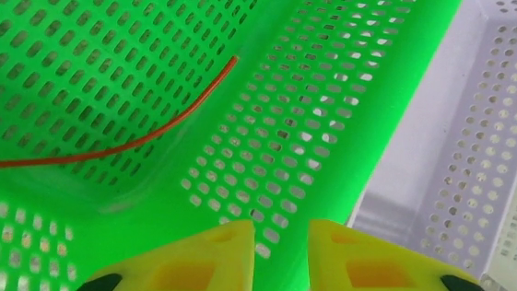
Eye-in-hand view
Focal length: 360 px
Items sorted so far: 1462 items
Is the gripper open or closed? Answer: The gripper looks nearly closed, with just a narrow gap between its fingers.
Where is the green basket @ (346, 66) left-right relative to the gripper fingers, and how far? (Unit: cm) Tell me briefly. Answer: Measured left/right from the fingertips, the green basket @ (346, 66) sits 3.5 cm right.
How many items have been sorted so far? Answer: 1462 items have been sorted so far.
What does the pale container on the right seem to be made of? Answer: It seems to be made of plastic.
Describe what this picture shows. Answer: A gripper with yellow fingers is over a bright green basket full of slots, with a thin reddish-orange strand in it and a pale perforated container off to the right.
